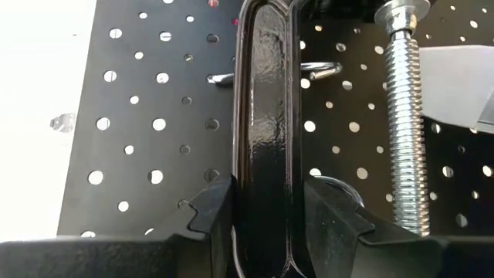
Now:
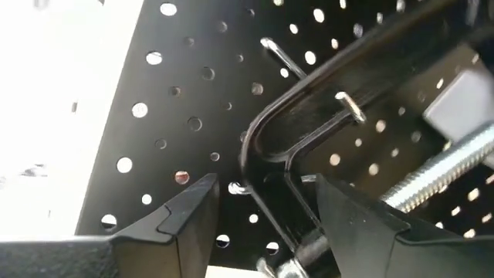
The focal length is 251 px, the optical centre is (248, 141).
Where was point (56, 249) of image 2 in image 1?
on the gripper
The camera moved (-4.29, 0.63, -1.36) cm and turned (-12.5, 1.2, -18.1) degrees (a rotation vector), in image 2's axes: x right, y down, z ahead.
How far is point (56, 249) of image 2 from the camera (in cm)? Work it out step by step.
Match in image 1: it moves with the camera, so can't triangulate
Estimated depth ≈ 3.4 cm
